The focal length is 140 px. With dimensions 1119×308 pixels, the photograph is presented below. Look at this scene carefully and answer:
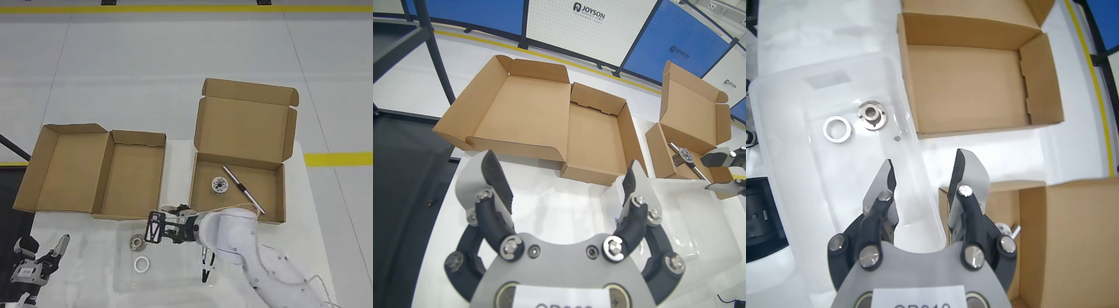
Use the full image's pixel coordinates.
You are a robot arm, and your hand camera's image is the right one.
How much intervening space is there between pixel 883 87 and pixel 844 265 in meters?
0.294

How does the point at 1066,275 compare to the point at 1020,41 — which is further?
the point at 1020,41

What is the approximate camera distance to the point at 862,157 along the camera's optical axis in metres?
0.274

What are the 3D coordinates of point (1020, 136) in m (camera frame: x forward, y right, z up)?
(0.338, 0.232, 0.042)

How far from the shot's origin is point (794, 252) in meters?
0.243

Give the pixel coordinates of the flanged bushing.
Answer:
(872,114)

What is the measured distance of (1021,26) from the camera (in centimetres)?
27.7

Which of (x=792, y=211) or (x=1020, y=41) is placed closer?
(x=792, y=211)

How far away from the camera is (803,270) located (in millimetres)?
244

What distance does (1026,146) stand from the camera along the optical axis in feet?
1.121

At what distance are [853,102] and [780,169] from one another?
0.183m

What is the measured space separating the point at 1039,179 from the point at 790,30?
666 mm

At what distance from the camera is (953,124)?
307 mm

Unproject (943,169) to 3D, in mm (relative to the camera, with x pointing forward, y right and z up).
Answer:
(303, 34, -35)

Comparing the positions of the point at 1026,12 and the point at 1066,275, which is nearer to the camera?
the point at 1066,275

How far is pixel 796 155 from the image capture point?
25.1cm

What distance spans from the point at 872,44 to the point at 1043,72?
396mm

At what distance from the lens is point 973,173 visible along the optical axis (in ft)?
0.315
